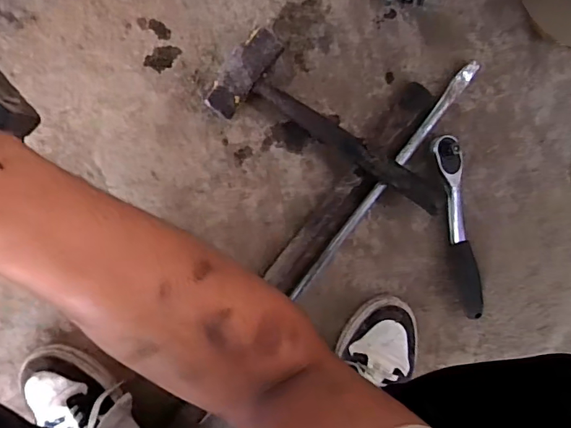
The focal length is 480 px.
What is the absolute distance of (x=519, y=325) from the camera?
667mm

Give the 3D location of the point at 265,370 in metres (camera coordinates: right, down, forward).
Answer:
(-0.012, 0.093, 0.285)

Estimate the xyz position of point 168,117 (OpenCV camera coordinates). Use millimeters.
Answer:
(-145, -120, 609)

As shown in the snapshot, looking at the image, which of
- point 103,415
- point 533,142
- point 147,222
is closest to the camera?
point 147,222

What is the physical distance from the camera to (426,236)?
633mm

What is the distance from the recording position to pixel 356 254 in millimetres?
654

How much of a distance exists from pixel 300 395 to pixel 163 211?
1.322 feet

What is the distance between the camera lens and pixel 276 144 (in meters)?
0.62

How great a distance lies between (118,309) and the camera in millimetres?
250

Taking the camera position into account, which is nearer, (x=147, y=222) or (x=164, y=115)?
(x=147, y=222)

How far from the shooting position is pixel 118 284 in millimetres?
245

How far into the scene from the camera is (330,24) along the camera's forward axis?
23.74 inches

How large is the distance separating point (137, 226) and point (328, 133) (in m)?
0.38

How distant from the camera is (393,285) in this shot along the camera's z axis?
0.65 m

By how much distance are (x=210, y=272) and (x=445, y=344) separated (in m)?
0.49

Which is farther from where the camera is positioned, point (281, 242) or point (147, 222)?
point (281, 242)

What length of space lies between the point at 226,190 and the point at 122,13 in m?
0.24

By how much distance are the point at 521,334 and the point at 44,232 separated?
0.65m

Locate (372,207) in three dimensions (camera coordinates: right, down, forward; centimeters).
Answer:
(11.5, -0.9, 62.9)

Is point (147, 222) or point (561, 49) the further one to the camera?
point (561, 49)

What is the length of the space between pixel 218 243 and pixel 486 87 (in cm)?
41.3

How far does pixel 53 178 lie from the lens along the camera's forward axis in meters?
0.23

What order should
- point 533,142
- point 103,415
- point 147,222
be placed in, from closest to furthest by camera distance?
point 147,222 < point 103,415 < point 533,142
